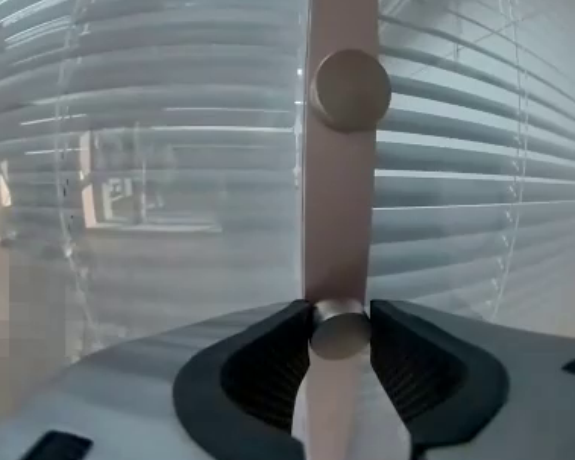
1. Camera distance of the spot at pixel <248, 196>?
About 125 mm.
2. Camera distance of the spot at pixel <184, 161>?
About 122 mm.
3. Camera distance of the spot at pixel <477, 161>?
About 118 mm.
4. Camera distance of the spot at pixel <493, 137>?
About 115 mm.
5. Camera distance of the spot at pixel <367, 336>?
About 101 mm.
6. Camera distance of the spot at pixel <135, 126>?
About 119 mm.
